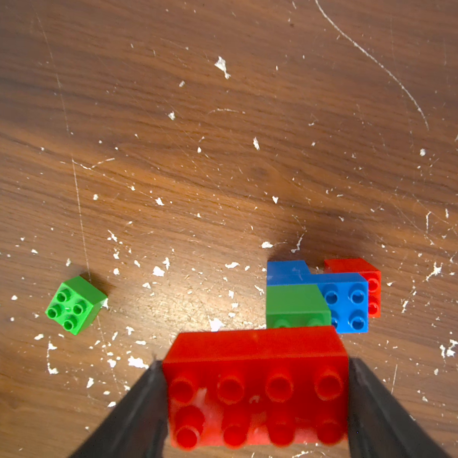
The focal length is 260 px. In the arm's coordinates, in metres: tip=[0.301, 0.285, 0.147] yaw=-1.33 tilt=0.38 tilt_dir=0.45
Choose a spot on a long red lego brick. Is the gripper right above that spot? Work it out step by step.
Long red lego brick: pixel (256, 385)
Where the gripper would land: (251, 377)
Error right in the picture: about 0.002 m
Error up in the picture: about 0.006 m, after correcting for the viewing angle (in raw pixels, the point is below the landing spot)
Picture right, in the arm's axes = (cos(yaw), sin(yaw)) = (cos(-1.33), sin(-1.33)) = (0.238, -0.971)
Picture up, in the arm's axes = (-sin(yaw), cos(yaw)) = (0.971, 0.238)
Move = error right * picture right + error up * picture up = 0.002 * (0.238, -0.971) + 0.006 * (0.971, 0.238) = (0.006, -0.001) m
Target = tip + move = (0.301, 0.285) + (0.006, -0.001) = (0.307, 0.284) m
Length of the move = sqrt(0.006^2 + (-0.001)^2) = 0.006 m
Lined up (within 0.02 m)? 0.006 < 0.02, so yes
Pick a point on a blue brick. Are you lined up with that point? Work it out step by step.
Blue brick: pixel (342, 288)
Where the gripper would land: (251, 377)
Error right in the picture: about 0.050 m
Error up in the picture: about 0.012 m
Picture right, in the arm's axes = (cos(yaw), sin(yaw)) = (cos(-1.33), sin(-1.33)) = (0.238, -0.971)
Picture up, in the arm's axes = (-sin(yaw), cos(yaw)) = (0.971, 0.238)
Move = error right * picture right + error up * picture up = 0.050 * (0.238, -0.971) + 0.012 * (0.971, 0.238) = (0.024, -0.046) m
Target = tip + move = (0.301, 0.285) + (0.024, -0.046) = (0.325, 0.239) m
Length of the move = sqrt(0.024^2 + (-0.046)^2) = 0.052 m
Lined up (within 0.02 m)? 0.052 >= 0.02, so no
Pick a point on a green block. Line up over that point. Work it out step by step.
Green block: pixel (78, 301)
Where the gripper would land: (251, 377)
Error right in the picture: about -0.152 m
Error up in the picture: about -0.016 m, after correcting for the viewing angle (in raw pixels, the point is above the landing spot)
Picture right, in the arm's axes = (cos(yaw), sin(yaw)) = (cos(-1.33), sin(-1.33)) = (0.238, -0.971)
Picture up, in the arm's axes = (-sin(yaw), cos(yaw)) = (0.971, 0.238)
Move = error right * picture right + error up * picture up = -0.152 * (0.238, -0.971) + (-0.016) * (0.971, 0.238) = (-0.052, 0.144) m
Target = tip + move = (0.301, 0.285) + (-0.052, 0.144) = (0.249, 0.429) m
Length of the move = sqrt((-0.052)^2 + 0.144^2) = 0.153 m
Lined up before moving (within 0.02 m)? 0.153 >= 0.02, so no
